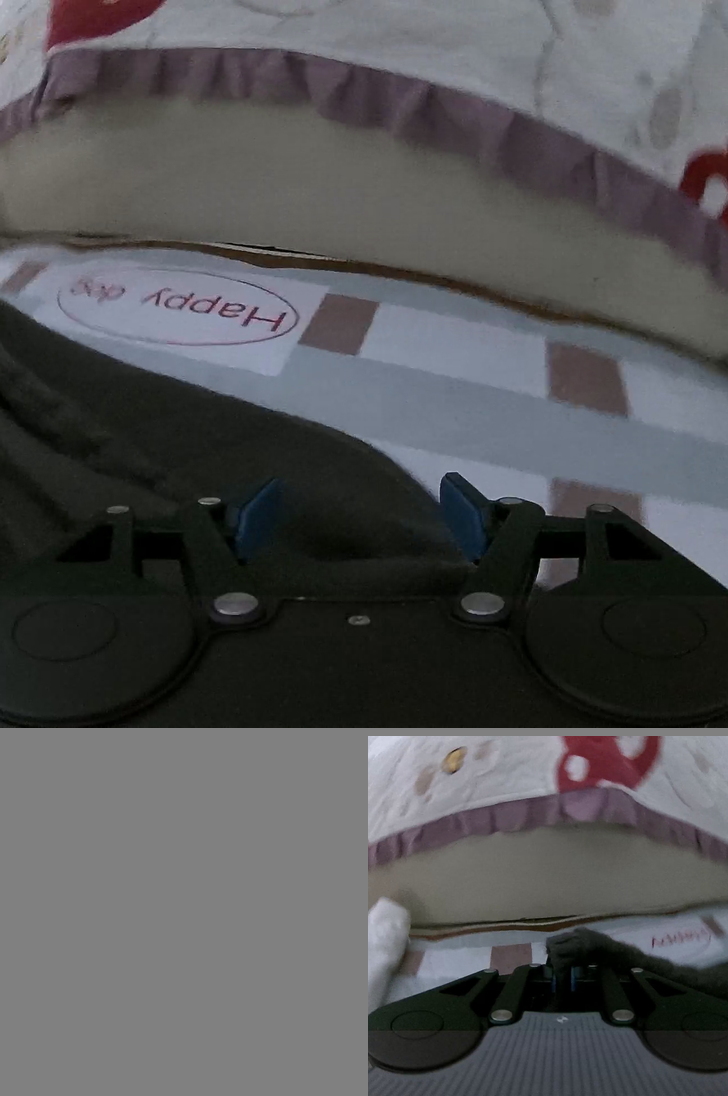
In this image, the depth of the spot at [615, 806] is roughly 24.1 cm.
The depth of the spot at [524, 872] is 34.1 cm.
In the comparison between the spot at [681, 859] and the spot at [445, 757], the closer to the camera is the spot at [445, 757].
